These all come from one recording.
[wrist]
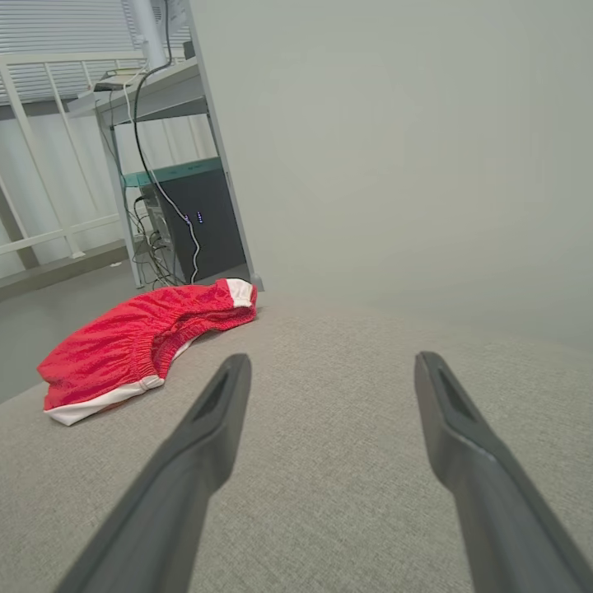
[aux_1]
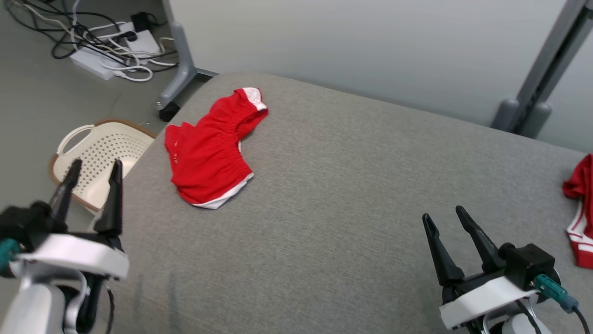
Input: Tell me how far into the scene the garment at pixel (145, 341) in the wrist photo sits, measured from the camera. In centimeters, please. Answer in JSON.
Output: {"result_cm": 40.3}
